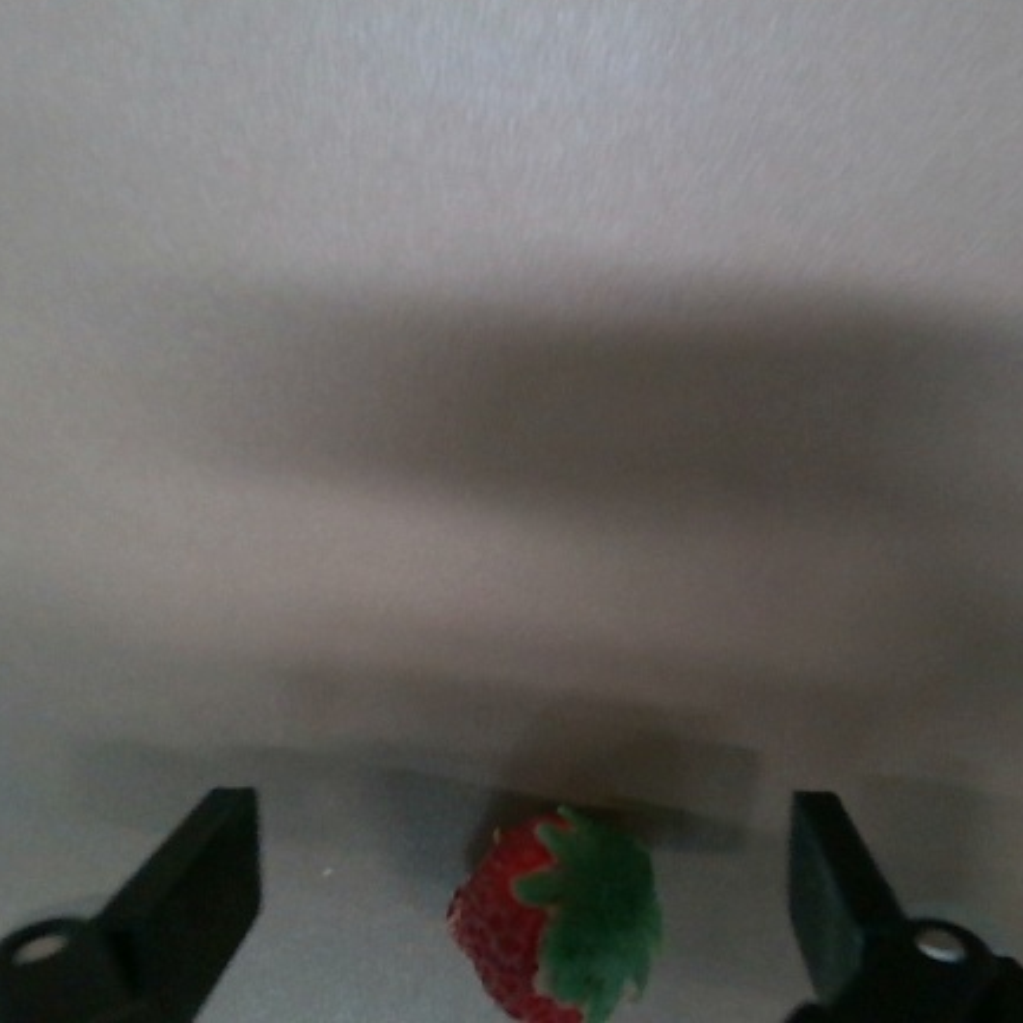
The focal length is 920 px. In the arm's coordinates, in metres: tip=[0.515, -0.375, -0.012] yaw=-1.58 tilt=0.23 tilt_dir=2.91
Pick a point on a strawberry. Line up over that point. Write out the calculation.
Strawberry: at (556, 920)
Spot straight below the gripper: (526, 811)
Error right in the picture ≈ 0.008 m
Error up in the picture ≈ 0.002 m
Picture right, in the arm's axes = (cos(yaw), sin(yaw)) = (cos(-1.58), sin(-1.58)) = (-0.009, -1.000)
Picture up, in the arm's axes = (-sin(yaw), cos(yaw)) = (1.000, -0.009)
Move = error right × picture right + error up × picture up = 0.008 × (-0.009, -1.000) + 0.002 × (1.000, -0.009) = (0.002, -0.008) m
Target = tip + move = (0.515, -0.375) + (0.002, -0.008) = (0.517, -0.383) m
Distance to move = √(0.002² + (-0.008)²) = 0.008 m
Lined up before moving (within 0.02 m)? 0.008 < 0.02, so yes
